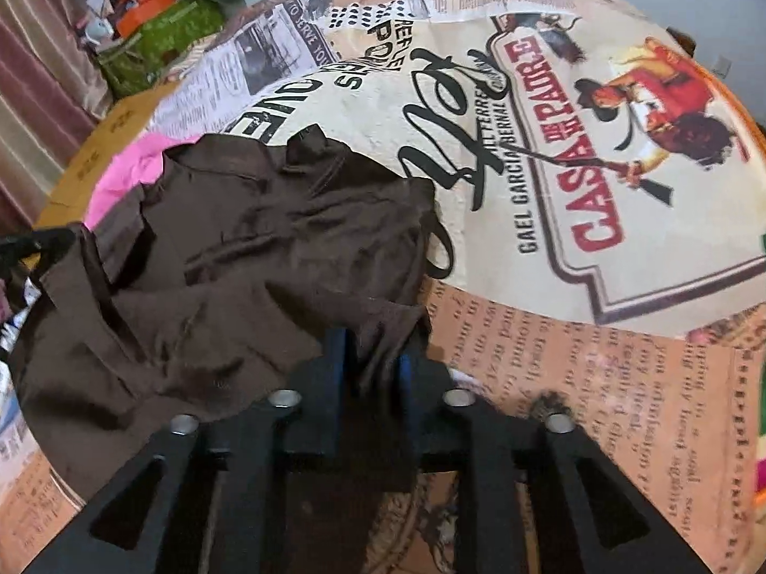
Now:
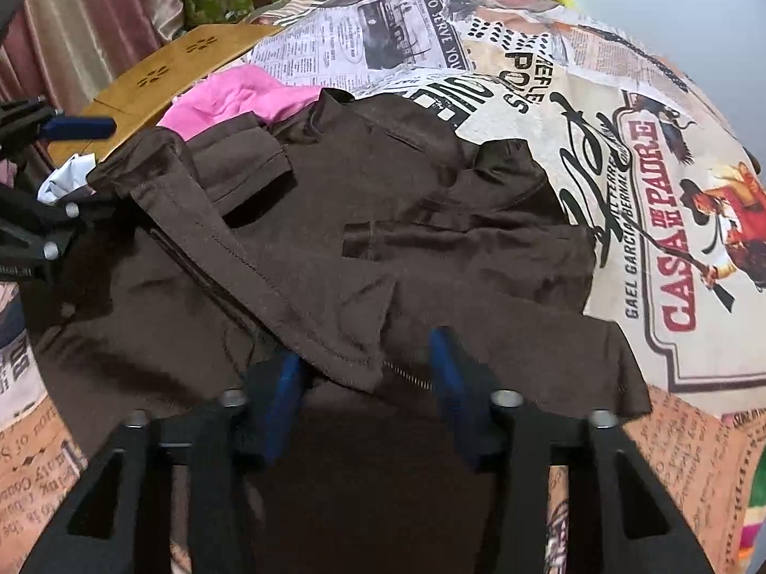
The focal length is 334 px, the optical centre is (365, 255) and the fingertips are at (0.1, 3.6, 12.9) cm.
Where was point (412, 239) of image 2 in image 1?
[234, 253]
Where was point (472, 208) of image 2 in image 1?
[284, 207]
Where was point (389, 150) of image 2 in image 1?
[211, 184]
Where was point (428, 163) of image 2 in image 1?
[241, 183]
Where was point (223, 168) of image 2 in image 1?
[110, 244]
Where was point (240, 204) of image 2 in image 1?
[122, 268]
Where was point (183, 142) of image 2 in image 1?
[91, 230]
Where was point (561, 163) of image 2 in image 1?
[404, 121]
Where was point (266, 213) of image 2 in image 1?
[145, 267]
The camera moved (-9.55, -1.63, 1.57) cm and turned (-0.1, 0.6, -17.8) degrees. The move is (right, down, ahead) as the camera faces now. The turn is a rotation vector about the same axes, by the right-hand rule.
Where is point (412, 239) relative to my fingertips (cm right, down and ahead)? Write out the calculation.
In image 1: (234, 253)
Lens distortion: small
With the camera's turn undone = (234, 253) rotated by (0.1, -0.6, 17.8) degrees = (237, 212)
Parallax in x = 237 - 412 = -175 px
Pixels from centre = 237 - 365 = -128 px
Depth = (focal length * move right - pixels from centre * move ahead) / parallax = (334 * (-9.55) - (-128) * 1.57) / (-175) = (-3189.7 - (-200.96)) / (-175) = -2988.74 / (-175) = 17.1 cm
Right of the camera = (x - centre x) * depth / focal length = (412 - 365) * 17.1 / 334 = 2.4 cm
Down from the camera = (y - centre y) * depth / focal length = (239 - 255) * 17.1 / 334 = -0.8 cm
Offset = (right, down, depth) - fingertips = (2.4, -0.8, 17.1) - (0.1, 3.6, 12.9) = (2.3, -4.4, 4.2) cm
If I closed now, would that point be between the fingertips? no
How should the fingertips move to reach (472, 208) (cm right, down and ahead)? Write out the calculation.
In image 1: (284, 207)
Lens distortion: small
With the camera's turn undone = (284, 207) rotated by (0.1, -0.6, 17.8) degrees = (299, 183)
Parallax in x = 299 - 472 = -173 px
Pixels from centre = 299 - 365 = -66 px
Depth = (focal length * move right - pixels from centre * move ahead) / parallax = (334 * (-9.55) - (-66) * 1.57) / (-173) = (-3189.7 - (-103.62)) / (-173) = -3086.08 / (-173) = 17.8 cm
Right of the camera: about 6.0 cm
Down from the camera: about -2.6 cm
Offset = (right, down, depth) - fingertips = (6.0, -2.6, 17.8) - (0.1, 3.6, 12.9) = (5.9, -6.2, 4.9) cm
If I closed now, would that point be between the fingertips? no
